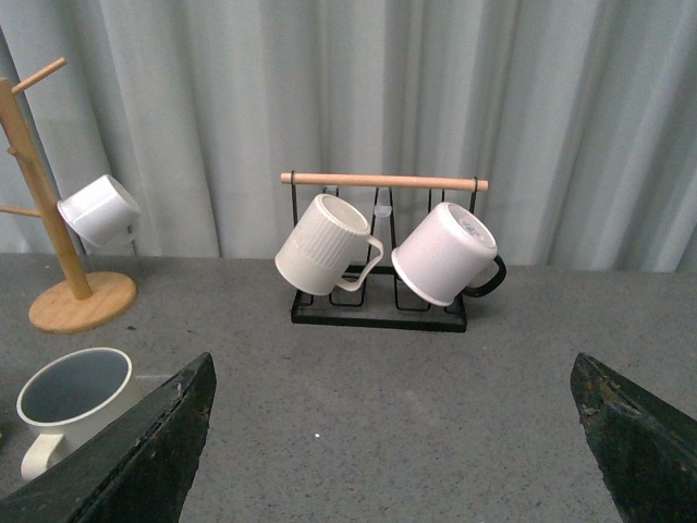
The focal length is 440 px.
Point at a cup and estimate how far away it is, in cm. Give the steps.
Location: (330, 236)
Edge pixels: (305, 292), (358, 211)
Apparent size = sqrt((358 - 305)**2 + (292 - 211)**2) = 97 px
Actual size ~ 11.5 cm
Distance = focal length * actual size / apparent size = 440 * 11.5 / 97 = 52.2 cm
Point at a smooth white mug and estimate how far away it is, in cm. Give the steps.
Location: (451, 245)
Edge pixels: (418, 294), (485, 227)
Apparent size = sqrt((485 - 418)**2 + (294 - 227)**2) = 95 px
Actual size ~ 10.8 cm
Distance = focal length * actual size / apparent size = 440 * 10.8 / 95 = 50.0 cm
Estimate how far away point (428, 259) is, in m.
0.473
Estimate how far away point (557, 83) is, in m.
0.561
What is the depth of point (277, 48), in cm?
54.2
